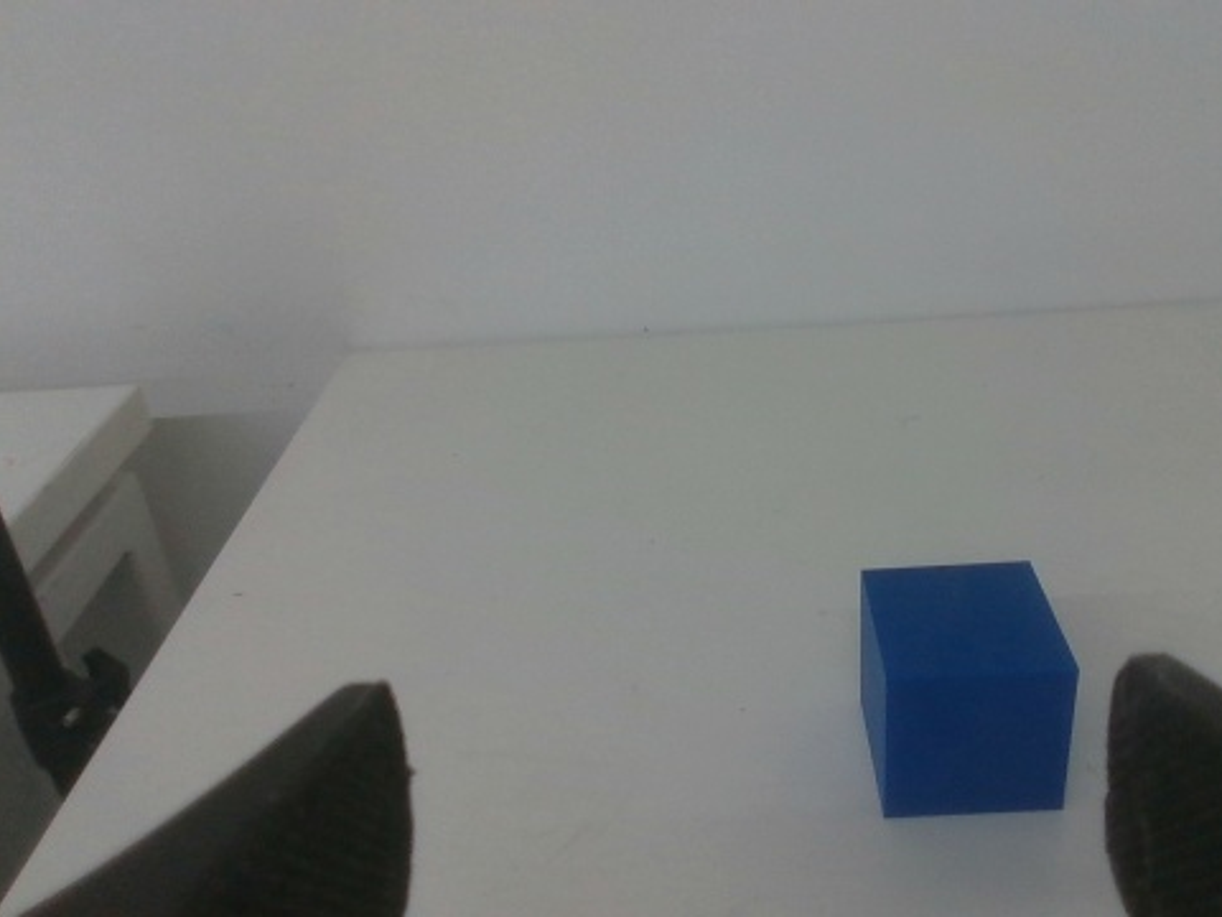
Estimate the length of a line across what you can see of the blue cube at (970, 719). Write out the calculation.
Real size ≈ 6.8 cm
Endpoints: (964, 566), (975, 813)
Apparent size = sqrt((975 - 964)^2 + (813 - 566)^2) = 247 px
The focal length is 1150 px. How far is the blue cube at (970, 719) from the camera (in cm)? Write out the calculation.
Depth = focal length * real size / apparent size = 1150 * 6.8 / 247 = 31.7 cm
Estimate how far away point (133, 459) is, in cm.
65.4
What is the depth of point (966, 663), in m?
0.296
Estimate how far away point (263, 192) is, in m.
0.589
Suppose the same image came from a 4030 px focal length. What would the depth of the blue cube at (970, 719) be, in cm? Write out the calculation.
Depth = focal length * real size / apparent size = 4030 * 6.8 / 247 = 110.9 cm
